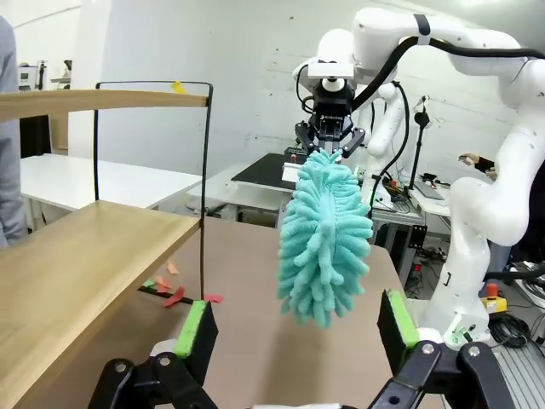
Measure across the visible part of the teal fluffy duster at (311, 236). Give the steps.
Actual span ≈ 5.8 cm
Edge pixels: (281, 234), (367, 242)
Span in the image = sqrt((367 - 281)^2 + (242 - 234)^2) = 86 px
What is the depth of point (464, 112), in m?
2.988
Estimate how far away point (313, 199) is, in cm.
23.2
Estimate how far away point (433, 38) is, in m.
0.475
